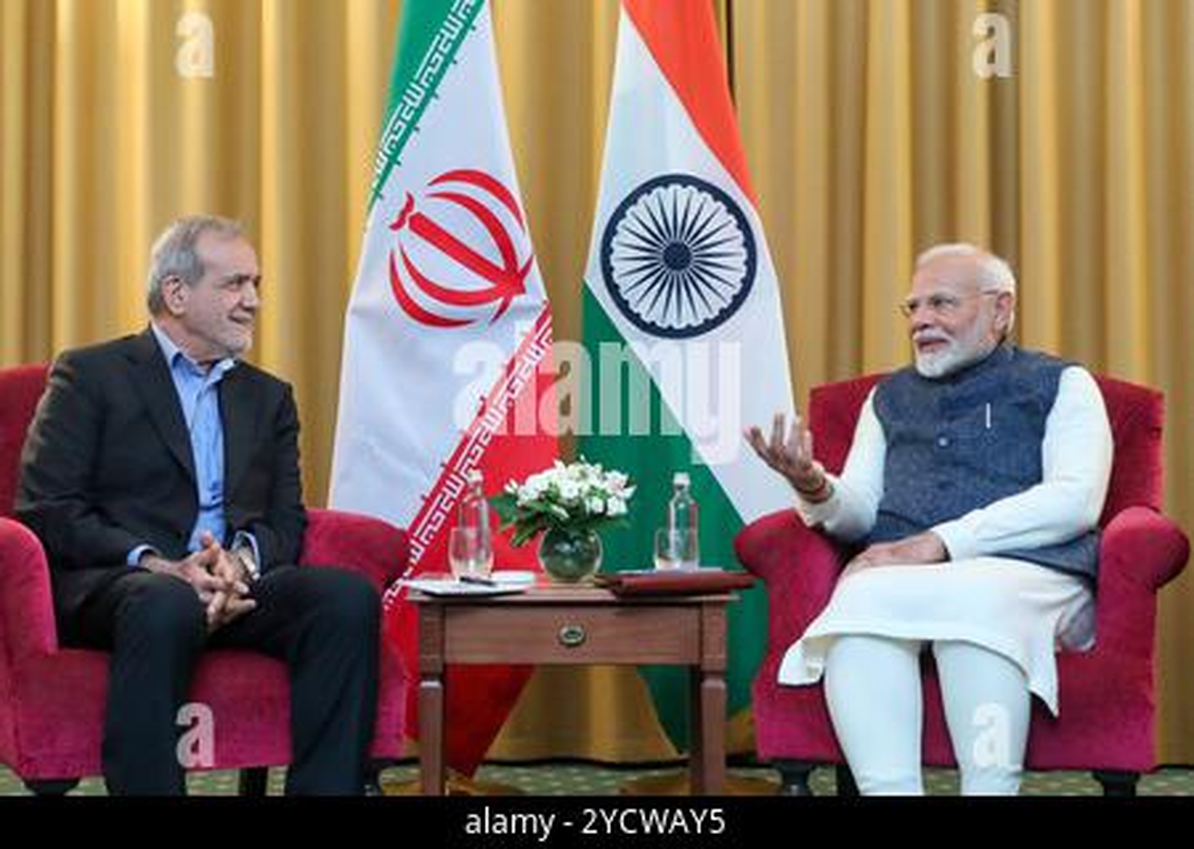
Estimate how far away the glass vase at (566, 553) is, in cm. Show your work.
Endpoints: (539, 556), (602, 557)
Real span ≈ 12.6 cm
Apparent span = √((602 - 539)² + (557 - 556)²) = 63 px
Focal length ≈ 1740 px
Distance from the camera = focal length × real span / apparent span = 1740 × 12.6 / 63 = 348.0 cm
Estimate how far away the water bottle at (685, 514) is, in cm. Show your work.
Endpoints: (683, 472), (682, 568)
Real span ≈ 19.8 cm
Apparent span = √((683 - 682)² + (568 - 472)²) = 96 px
Distance from the camera = focal length × real span / apparent span = 1740 × 19.8 / 96 = 358.9 cm
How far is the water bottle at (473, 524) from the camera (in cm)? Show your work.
Endpoints: (472, 469), (471, 581)
Real span ≈ 22.6 cm
Apparent span = √((472 - 471)² + (581 - 469)²) = 112 px
Distance from the camera = focal length × real span / apparent span = 1740 × 22.6 / 112 = 351.1 cm
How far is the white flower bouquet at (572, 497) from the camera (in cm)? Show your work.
Endpoints: (496, 510), (633, 482)
Real span ≈ 27.9 cm
Apparent span = √((633 - 496)² + (510 - 482)²) = 140 px
Distance from the camera = focal length × real span / apparent span = 1740 × 27.9 / 140 = 346.8 cm
